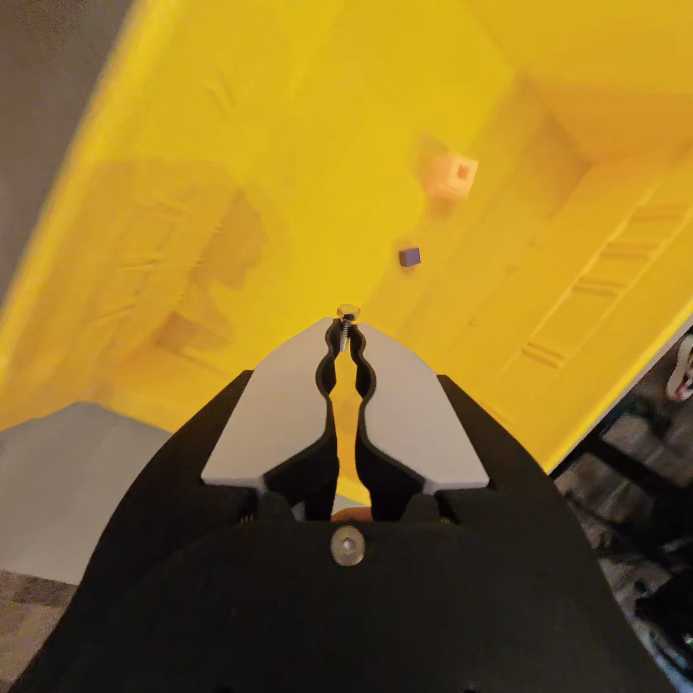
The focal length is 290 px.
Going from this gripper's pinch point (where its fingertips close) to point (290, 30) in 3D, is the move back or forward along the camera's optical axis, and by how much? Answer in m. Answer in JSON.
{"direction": "back", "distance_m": 0.026}

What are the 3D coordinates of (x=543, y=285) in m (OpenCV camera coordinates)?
(0.129, -0.040, 0.191)

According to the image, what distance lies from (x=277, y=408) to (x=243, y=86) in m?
0.122

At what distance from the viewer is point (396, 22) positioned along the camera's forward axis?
0.156 m

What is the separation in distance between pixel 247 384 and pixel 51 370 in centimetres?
7.9

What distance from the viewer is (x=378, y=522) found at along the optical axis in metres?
0.053

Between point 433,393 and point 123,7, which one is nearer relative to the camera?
point 433,393

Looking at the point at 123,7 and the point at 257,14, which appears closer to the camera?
the point at 257,14

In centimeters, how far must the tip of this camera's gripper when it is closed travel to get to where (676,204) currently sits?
18.1

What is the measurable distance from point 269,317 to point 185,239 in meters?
0.067

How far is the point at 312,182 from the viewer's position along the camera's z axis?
173 millimetres

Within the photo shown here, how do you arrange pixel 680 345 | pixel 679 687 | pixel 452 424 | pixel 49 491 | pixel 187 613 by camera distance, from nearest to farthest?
pixel 187 613
pixel 452 424
pixel 49 491
pixel 680 345
pixel 679 687

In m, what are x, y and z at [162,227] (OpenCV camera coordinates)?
(-0.074, -0.048, 0.117)

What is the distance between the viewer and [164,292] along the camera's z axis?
0.154 m

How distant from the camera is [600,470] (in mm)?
1418

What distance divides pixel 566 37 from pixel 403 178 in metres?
0.098

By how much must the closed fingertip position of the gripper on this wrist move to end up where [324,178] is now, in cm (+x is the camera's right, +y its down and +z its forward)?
(-1.4, -9.0, 3.0)

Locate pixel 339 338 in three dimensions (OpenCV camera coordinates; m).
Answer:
(-0.003, -0.004, 0.123)

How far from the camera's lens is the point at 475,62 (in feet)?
0.555

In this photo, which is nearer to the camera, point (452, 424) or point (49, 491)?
point (452, 424)

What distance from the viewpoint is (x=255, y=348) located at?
19.9cm

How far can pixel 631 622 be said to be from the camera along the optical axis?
6.790 ft

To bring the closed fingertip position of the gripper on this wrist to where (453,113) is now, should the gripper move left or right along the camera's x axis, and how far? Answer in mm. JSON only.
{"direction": "right", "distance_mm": 64}

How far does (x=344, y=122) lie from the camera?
0.545ft

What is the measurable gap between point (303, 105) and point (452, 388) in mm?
172

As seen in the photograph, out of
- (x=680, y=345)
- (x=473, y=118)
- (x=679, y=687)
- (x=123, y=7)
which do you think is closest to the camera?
(x=123, y=7)
